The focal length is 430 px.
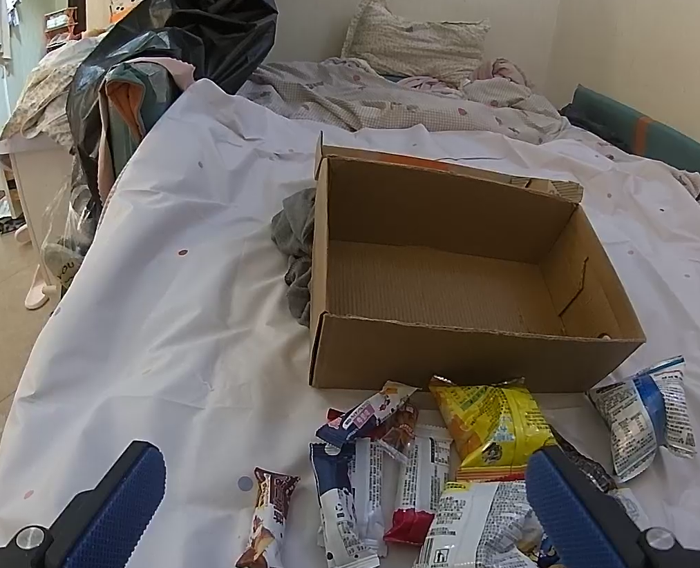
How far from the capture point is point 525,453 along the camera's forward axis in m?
0.248

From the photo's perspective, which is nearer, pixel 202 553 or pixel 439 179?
pixel 202 553

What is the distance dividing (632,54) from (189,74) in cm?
159.6

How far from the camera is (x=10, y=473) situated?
21.6 centimetres

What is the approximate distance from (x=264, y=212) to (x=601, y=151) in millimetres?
1003

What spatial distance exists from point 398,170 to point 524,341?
195mm

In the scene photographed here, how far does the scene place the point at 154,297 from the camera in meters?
0.395

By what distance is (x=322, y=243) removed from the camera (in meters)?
0.306

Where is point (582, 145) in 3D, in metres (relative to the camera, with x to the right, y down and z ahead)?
(0.630, -0.392, 0.998)

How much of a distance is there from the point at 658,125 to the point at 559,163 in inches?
26.76

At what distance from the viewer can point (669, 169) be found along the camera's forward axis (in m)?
0.789

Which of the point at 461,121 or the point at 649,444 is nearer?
the point at 649,444

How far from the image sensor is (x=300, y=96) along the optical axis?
1.031 m

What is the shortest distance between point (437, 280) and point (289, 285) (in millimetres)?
153

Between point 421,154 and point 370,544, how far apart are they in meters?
0.787

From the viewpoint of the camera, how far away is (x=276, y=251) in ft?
1.580

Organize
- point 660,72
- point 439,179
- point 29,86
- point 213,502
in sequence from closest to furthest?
1. point 213,502
2. point 439,179
3. point 29,86
4. point 660,72

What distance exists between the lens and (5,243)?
1.330 metres

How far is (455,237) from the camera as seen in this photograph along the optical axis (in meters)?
0.451

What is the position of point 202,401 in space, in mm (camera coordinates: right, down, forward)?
(-113, 88, 302)

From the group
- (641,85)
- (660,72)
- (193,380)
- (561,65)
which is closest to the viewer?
(193,380)

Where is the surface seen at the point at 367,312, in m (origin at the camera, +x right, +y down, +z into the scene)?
(0.017, 0.026, 0.394)
